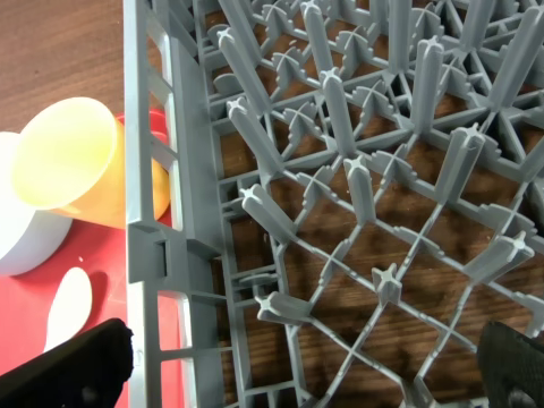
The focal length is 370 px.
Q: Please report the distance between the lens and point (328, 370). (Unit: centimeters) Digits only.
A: 22
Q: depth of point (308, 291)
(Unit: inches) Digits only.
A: 10
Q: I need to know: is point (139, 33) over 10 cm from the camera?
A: yep
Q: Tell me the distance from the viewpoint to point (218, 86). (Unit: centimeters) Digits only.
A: 30
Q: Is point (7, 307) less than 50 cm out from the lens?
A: yep
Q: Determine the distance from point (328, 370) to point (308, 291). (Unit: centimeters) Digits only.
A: 5
